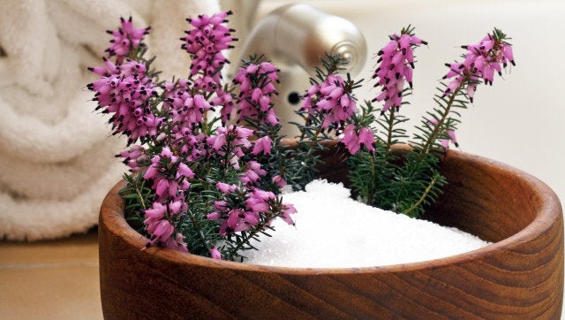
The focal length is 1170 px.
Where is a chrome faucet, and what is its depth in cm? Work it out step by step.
Pixel: (301, 51)
Opposite edges: (230, 74), (349, 21)
Span in the image = sqrt((349 - 230)^2 + (74 - 21)^2) = 130 px
Physical span ≈ 8.3 cm
Depth = focal length * physical span / span in the image = 1170 * 8.3 / 130 = 74.7 cm
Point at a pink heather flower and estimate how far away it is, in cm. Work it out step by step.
Pixel: (395, 69)
Opposite edges: (383, 112), (405, 34)
Span in the image = sqrt((405 - 383)^2 + (112 - 34)^2) = 81 px
Physical span ≈ 3.3 cm
Depth = focal length * physical span / span in the image = 1170 * 3.3 / 81 = 47.7 cm
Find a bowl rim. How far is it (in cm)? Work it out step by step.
Pixel: (508, 242)
Opposite edges: (99, 228), (561, 214)
Span in the image = sqrt((561 - 99)^2 + (228 - 214)^2) = 462 px
Physical span ≈ 16.9 cm
Depth = focal length * physical span / span in the image = 1170 * 16.9 / 462 = 42.8 cm
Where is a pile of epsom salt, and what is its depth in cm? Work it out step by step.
Pixel: (352, 233)
Opposite edges: (262, 235), (486, 242)
Span in the image = sqrt((486 - 262)^2 + (242 - 235)^2) = 224 px
Physical span ≈ 8.8 cm
Depth = focal length * physical span / span in the image = 1170 * 8.8 / 224 = 46.0 cm
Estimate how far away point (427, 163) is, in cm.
52.3
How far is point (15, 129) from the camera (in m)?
0.720
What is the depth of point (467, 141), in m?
0.926
